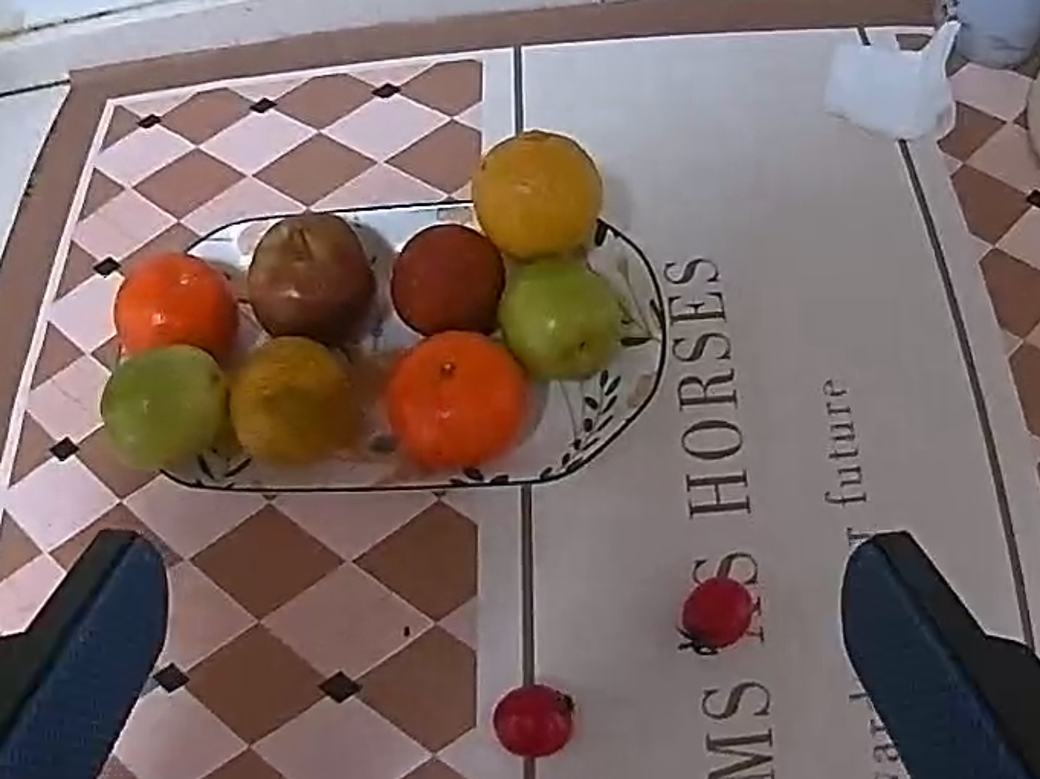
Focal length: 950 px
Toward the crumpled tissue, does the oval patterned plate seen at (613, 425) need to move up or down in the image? Up.
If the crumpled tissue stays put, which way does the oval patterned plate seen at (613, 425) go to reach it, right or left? Right.
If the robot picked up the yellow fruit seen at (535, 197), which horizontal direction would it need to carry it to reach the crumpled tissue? Right.
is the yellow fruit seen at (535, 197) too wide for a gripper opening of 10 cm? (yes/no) No.
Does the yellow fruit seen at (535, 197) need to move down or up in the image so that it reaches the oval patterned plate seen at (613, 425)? Down.
